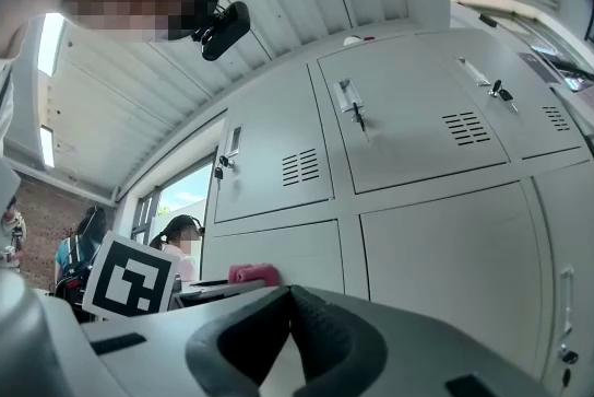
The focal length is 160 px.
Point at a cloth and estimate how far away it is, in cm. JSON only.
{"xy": [251, 276], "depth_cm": 20.4}
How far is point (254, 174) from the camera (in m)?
0.33
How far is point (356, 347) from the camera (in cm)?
4.8
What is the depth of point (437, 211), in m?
0.17
